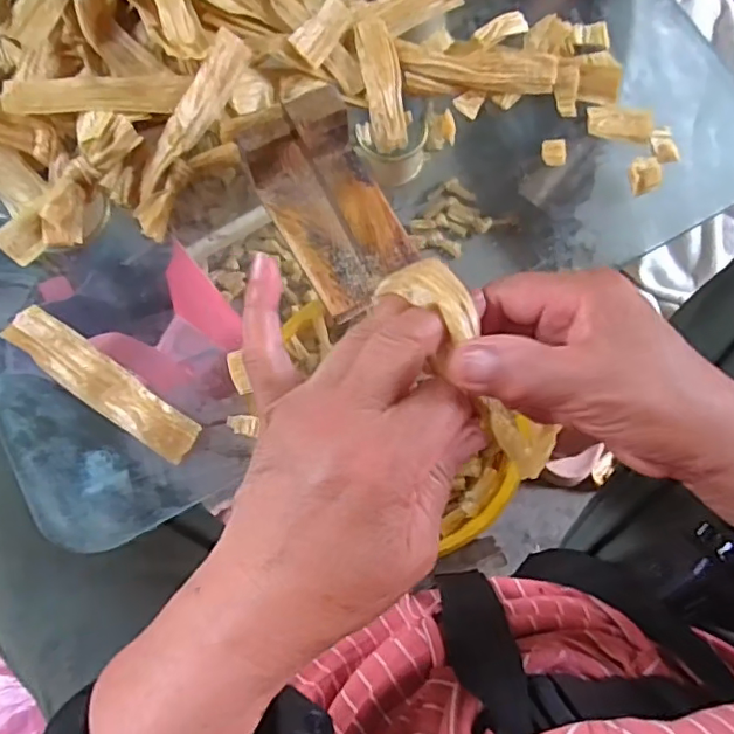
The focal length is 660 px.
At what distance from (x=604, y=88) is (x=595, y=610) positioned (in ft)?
1.007

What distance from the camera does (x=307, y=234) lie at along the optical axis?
14.63 inches

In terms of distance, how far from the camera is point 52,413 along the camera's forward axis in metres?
0.370

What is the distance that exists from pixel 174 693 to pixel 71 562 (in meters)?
0.185

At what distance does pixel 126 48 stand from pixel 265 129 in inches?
4.66

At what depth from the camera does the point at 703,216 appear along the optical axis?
392 millimetres

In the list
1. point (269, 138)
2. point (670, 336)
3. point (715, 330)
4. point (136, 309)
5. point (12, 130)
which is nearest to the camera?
point (670, 336)

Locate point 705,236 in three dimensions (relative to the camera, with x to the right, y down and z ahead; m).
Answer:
(0.404, -0.156, 0.784)

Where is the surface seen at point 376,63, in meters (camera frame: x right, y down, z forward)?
(0.006, -0.184, 0.395)

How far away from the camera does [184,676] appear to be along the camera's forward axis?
21.9 cm

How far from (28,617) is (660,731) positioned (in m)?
0.329

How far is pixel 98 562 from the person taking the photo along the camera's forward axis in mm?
378

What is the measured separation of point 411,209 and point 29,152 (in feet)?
1.903

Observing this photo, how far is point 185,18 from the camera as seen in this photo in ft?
1.231

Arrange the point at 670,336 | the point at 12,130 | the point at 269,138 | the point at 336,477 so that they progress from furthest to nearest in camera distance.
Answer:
the point at 12,130
the point at 269,138
the point at 670,336
the point at 336,477

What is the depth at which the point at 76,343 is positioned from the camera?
0.375m

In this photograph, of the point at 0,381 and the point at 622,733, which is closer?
the point at 622,733

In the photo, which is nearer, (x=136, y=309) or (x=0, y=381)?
(x=0, y=381)

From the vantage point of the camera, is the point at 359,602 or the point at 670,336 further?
the point at 670,336

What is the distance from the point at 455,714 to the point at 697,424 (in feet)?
0.512

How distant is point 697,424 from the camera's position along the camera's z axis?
23.6 cm

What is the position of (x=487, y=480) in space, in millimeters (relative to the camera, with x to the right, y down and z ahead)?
(110, 104, 600)

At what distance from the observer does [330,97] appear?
0.351 metres
